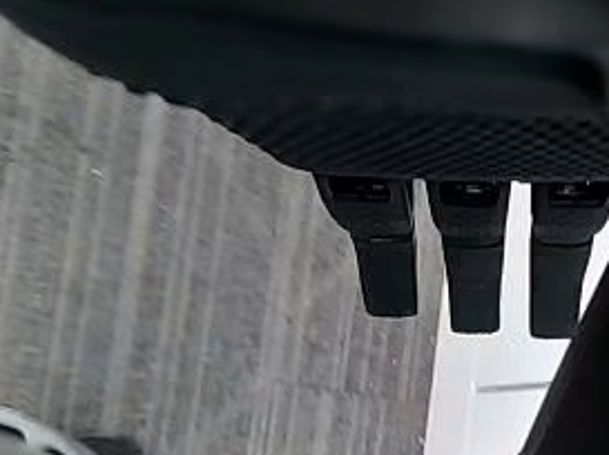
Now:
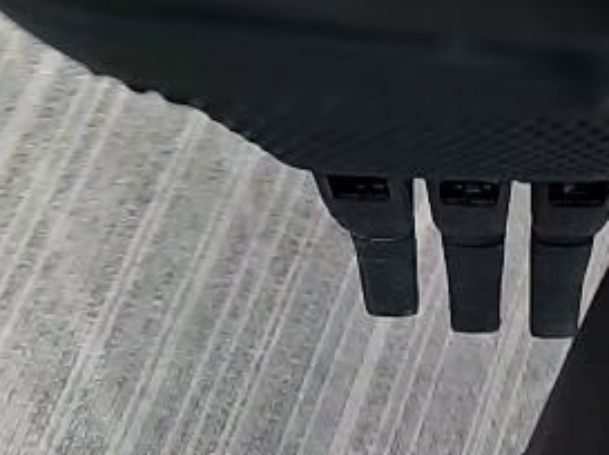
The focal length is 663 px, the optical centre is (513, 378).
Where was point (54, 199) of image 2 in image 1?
out of view
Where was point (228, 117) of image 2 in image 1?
on the gripper
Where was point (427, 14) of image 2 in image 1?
on the gripper
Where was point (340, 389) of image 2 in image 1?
[108, 311]
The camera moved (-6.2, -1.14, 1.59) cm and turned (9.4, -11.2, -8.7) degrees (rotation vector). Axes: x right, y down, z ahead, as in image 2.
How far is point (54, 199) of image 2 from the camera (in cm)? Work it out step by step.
Same point in image 1: out of view, so can't triangulate
Estimated depth ≈ 52.6 cm
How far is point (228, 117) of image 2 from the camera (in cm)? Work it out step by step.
Same point in image 1: it moves with the camera, so can't triangulate
Estimated depth ≈ 7.1 cm
